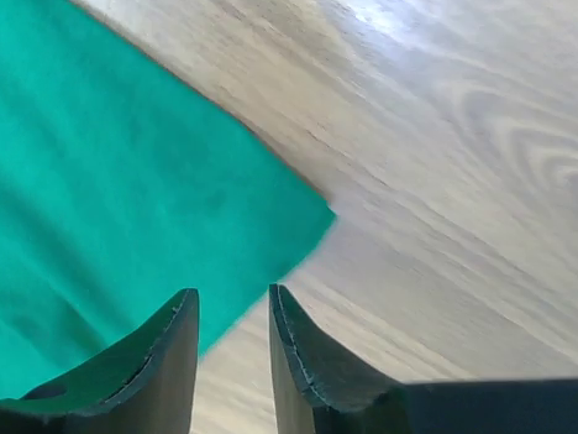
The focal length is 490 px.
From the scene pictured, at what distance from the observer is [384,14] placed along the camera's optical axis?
155 mm

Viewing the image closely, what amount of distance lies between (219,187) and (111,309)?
7.6cm

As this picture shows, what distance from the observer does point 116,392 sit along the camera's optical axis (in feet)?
0.231

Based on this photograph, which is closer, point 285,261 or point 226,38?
point 226,38

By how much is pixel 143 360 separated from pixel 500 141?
0.143 meters

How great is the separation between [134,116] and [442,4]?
106 mm

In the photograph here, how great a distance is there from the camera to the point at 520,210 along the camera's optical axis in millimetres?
188

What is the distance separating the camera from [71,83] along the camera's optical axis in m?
0.161

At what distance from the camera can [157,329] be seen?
10.5 centimetres

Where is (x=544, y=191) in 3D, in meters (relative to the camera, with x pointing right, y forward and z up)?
(0.092, 0.185, 0.009)

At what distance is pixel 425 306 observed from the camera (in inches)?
8.18

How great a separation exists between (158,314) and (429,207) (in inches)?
4.42

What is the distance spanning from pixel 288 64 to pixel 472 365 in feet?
0.513

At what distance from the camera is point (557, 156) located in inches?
7.03

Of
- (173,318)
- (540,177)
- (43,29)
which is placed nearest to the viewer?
(173,318)

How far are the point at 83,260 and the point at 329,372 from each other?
14.2 cm

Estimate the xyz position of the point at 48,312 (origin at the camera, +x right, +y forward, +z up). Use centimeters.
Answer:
(-10.5, 20.4, -4.2)

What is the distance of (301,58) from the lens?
16.0 cm

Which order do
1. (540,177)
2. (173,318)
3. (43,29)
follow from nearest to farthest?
(173,318) → (43,29) → (540,177)

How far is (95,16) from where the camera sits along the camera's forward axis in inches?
5.98

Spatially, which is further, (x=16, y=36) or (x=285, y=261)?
(x=285, y=261)

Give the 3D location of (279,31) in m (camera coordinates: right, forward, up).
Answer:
(-0.003, 0.156, 0.058)

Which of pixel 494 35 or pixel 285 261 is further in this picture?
pixel 285 261
